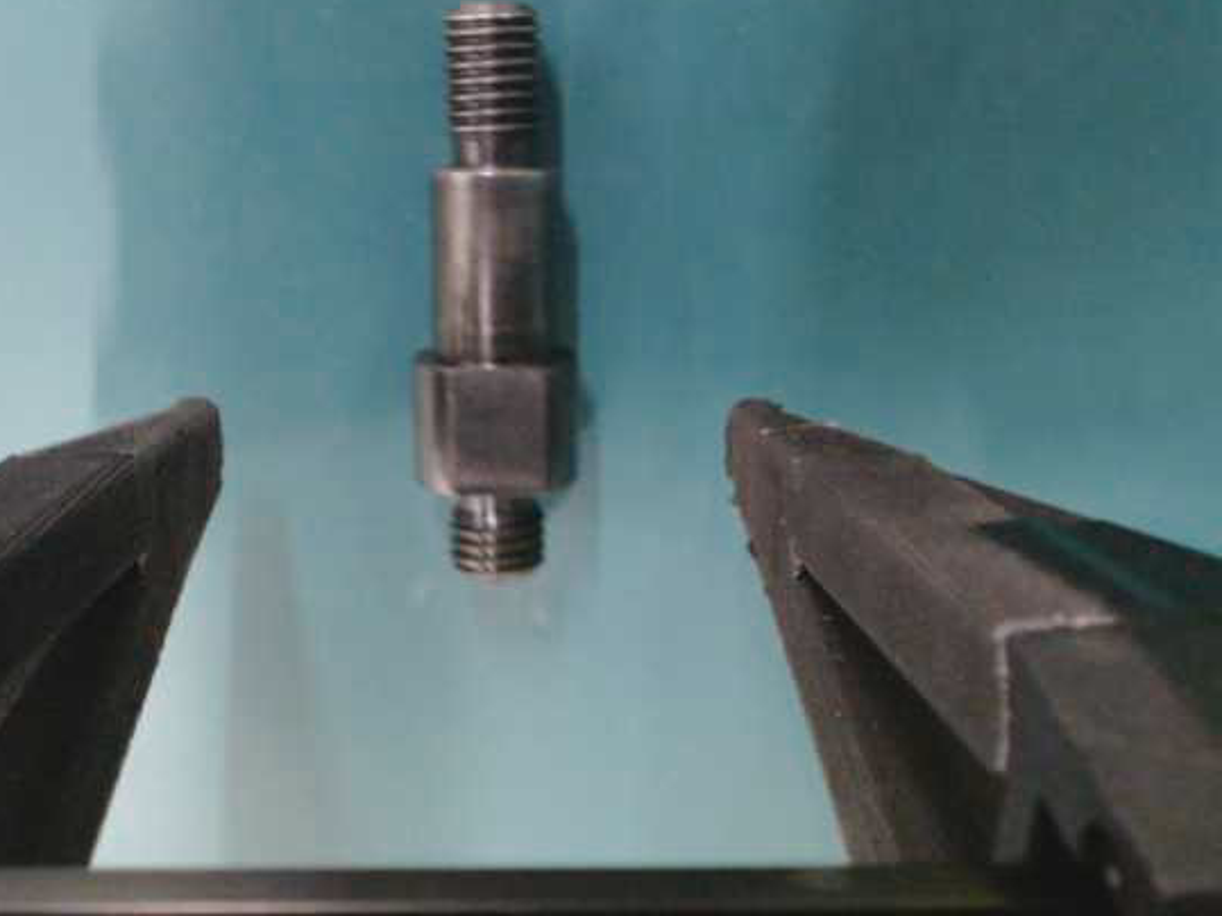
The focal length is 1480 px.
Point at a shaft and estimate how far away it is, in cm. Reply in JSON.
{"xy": [490, 282], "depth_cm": 14.4}
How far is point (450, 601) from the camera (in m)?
0.17
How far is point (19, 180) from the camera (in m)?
0.15
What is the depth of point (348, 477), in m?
0.16
